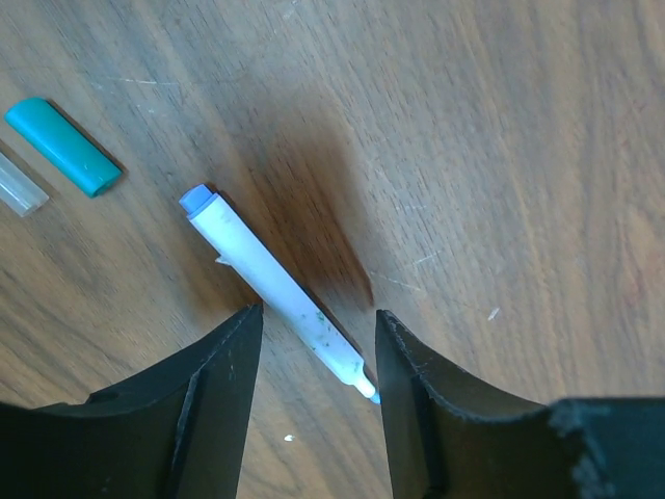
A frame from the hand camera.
Determine whether the spot at pixel (142, 176) is positioned at a distance of less than 270 millimetres from the camera. Reply YES or NO.
YES
So how far away from us is the spot at pixel (142, 353) in this picture? (Unit: millimeters) Roughly is fine. Just the number.
155
Tell me the distance from the viewpoint to the spot at pixel (14, 186). (Unit: millimeters) Roughly is fine. Just the number.
128
I want to know how far the spot at pixel (307, 242) is from the camera. (Unit: millimeters) Roughly is fine. Just the number.
147
Straight-line distance, the spot at pixel (142, 353) to the spot at pixel (218, 233)? (Unit: millimeters) Roughly is fine. Just the number.
61
